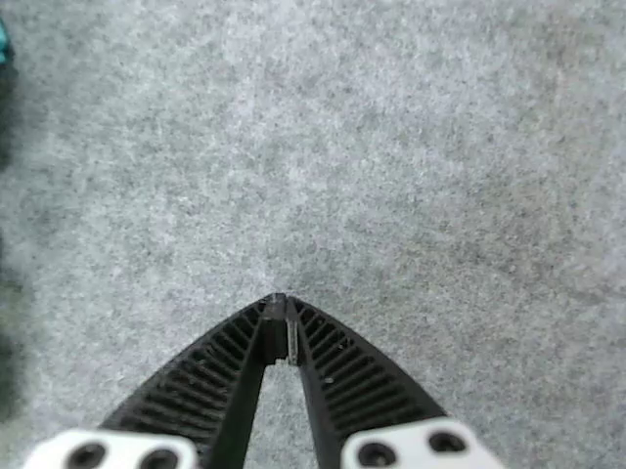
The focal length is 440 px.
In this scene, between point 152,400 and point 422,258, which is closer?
point 152,400

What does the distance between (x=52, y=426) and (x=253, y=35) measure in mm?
132

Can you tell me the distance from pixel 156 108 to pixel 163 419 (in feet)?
0.288

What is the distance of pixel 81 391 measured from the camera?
136 mm

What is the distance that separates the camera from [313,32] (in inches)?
5.16

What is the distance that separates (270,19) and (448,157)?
6.7cm

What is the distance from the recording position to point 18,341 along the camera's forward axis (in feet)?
0.441

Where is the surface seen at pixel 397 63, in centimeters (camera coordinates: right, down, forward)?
(2.8, -4.9, 13.2)

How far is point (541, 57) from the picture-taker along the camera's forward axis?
13.4 cm

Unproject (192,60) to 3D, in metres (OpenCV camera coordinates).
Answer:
(-0.033, -0.050, 0.131)

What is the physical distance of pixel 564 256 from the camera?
0.138 metres

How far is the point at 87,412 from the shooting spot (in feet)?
0.447

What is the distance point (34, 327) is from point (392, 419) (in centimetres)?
11.1

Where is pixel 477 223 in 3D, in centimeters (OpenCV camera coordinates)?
(5.3, -0.2, 13.6)

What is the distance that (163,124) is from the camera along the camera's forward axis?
5.19 inches

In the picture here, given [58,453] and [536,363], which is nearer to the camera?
[58,453]

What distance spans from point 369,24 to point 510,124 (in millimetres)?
52

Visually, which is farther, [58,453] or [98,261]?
[98,261]

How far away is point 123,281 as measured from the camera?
0.134 meters

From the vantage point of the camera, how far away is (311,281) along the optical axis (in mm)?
136

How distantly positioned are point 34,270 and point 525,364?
15.2 centimetres
